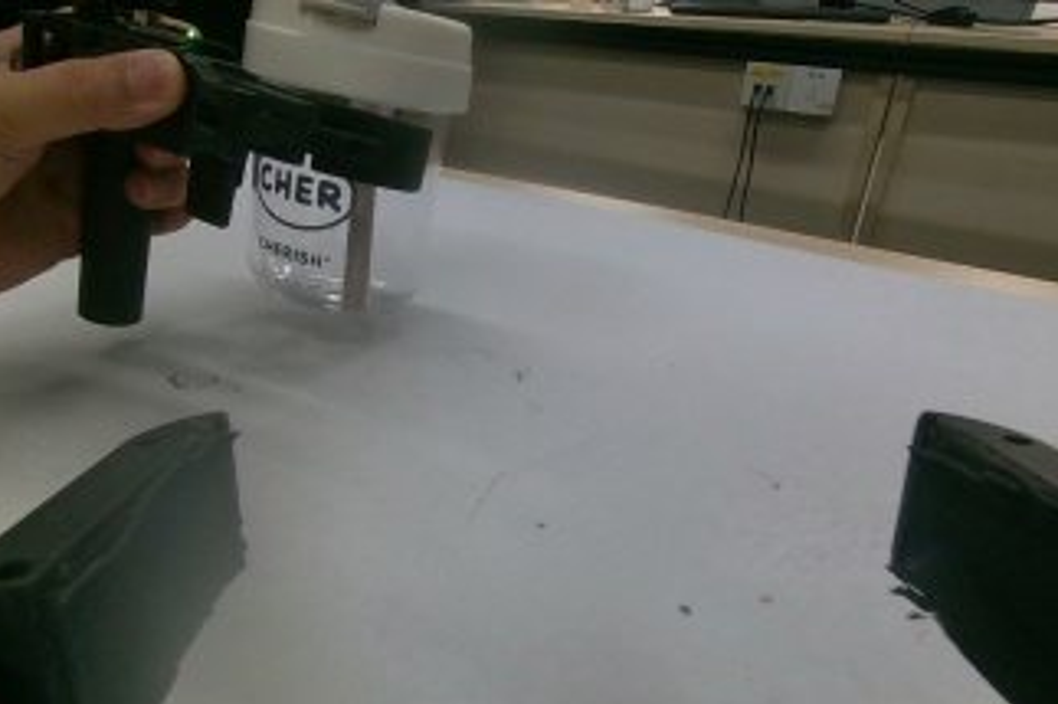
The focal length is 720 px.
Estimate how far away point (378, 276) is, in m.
0.272
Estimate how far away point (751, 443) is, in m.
0.242
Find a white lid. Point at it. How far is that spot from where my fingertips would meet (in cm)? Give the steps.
Where the fingertips would meet: pixel (559, 433), depth ~ 11.2 cm
White lid: pixel (391, 60), depth ~ 24.5 cm
Ahead = object depth - fingertip depth = 24.5 - 11.2 = 13.3 cm
Right of the fingertips ~ -4.7 cm
Down from the fingertips ~ -12.1 cm
Total distance = sqrt(ahead**2 + right**2 + down**2) = sqrt(13.3**2 + (-4.7)**2 + (-12.1)**2) = 18.6 cm
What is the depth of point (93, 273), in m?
0.265
